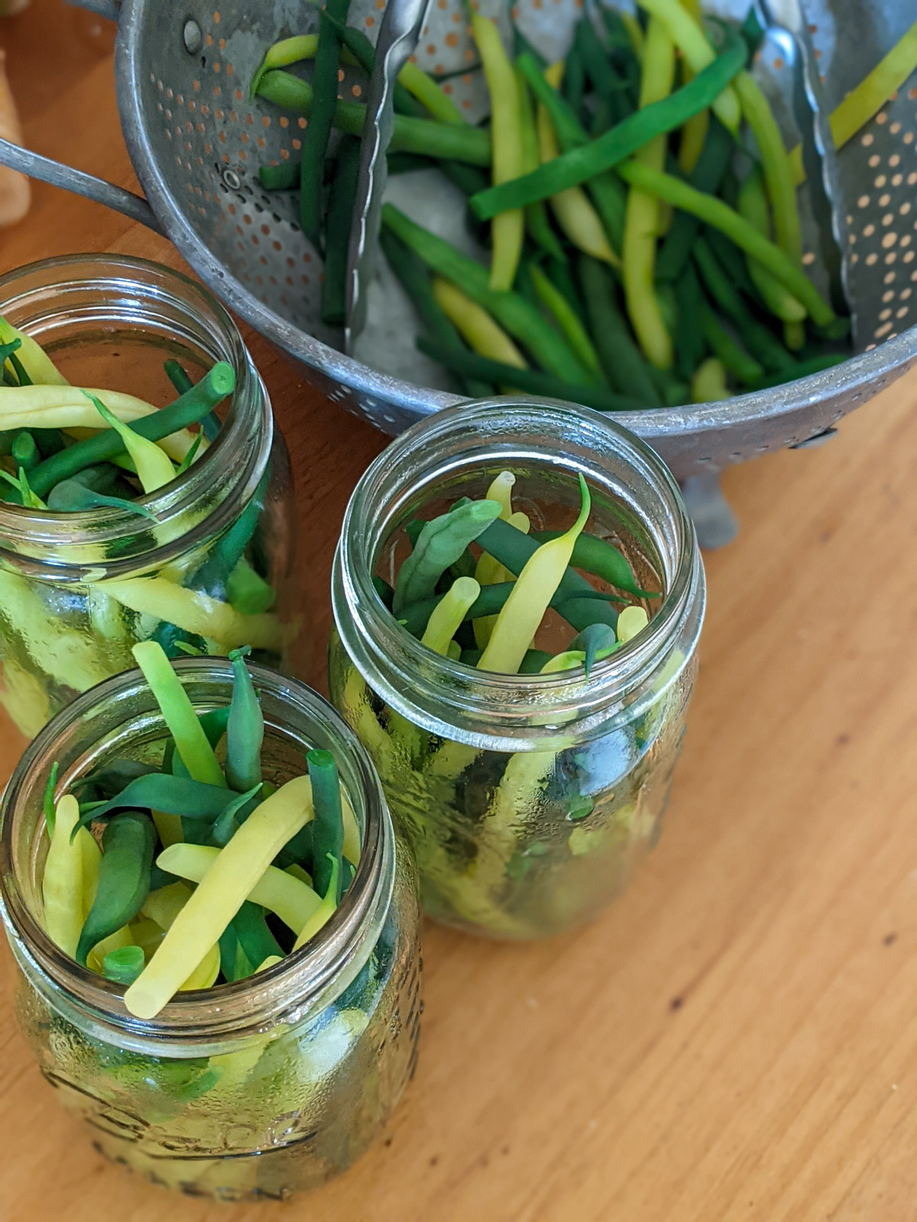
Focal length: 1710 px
straight-line distance the mason jar rim at pixel (493, 692) to the colander base foot at pixel (709, 511):
7 inches.
the mason jar rim at pixel (493, 692) width, estimated:
3 inches.
real length of the glass mason jar at pixel (520, 742):
5 inches.
which nearer the glass mason jar at pixel (520, 742) or the yellow wax bean at pixel (648, 211):
The glass mason jar.
the glass mason jar at pixel (520, 742) span across:
3 inches.
